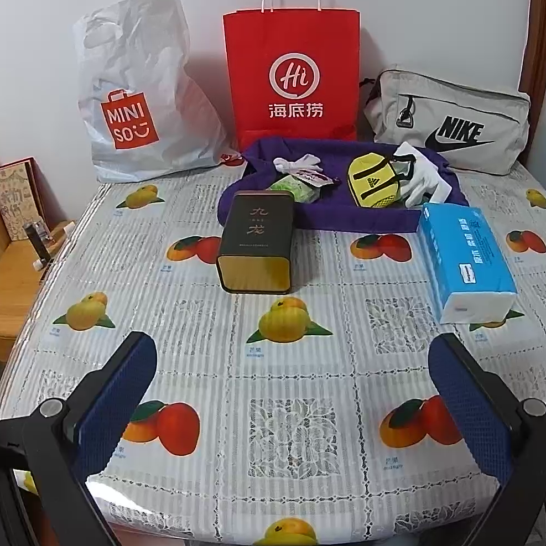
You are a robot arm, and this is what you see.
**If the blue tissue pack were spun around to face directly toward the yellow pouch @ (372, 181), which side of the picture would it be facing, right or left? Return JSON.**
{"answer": "left"}

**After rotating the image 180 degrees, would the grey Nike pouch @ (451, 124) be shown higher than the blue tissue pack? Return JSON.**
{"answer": "no"}

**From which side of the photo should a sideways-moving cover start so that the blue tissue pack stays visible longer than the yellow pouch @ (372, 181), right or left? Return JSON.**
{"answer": "left"}

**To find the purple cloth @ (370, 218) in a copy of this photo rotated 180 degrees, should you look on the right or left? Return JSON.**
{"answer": "left"}

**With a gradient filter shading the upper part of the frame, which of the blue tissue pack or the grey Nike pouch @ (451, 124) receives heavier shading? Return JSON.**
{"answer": "the grey Nike pouch"}

